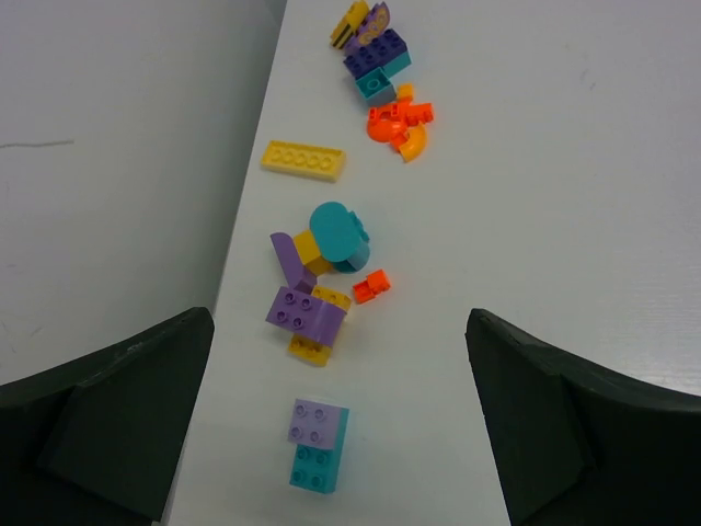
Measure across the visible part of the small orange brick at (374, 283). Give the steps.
Real size ~ 3.5 cm
Edge pixels: (354, 296), (387, 276)
Size in pixels = sqrt((387 - 354)**2 + (296 - 276)**2) = 39 px
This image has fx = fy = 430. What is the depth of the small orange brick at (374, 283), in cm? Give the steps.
Depth = focal length * real size / size in pixels = 430 * 3.5 / 39 = 38.6 cm
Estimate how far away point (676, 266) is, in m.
0.305
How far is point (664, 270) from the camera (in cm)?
30.7
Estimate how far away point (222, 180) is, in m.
0.549
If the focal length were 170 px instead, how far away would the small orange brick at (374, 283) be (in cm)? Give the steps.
Depth = focal length * real size / size in pixels = 170 * 3.5 / 39 = 15.3 cm
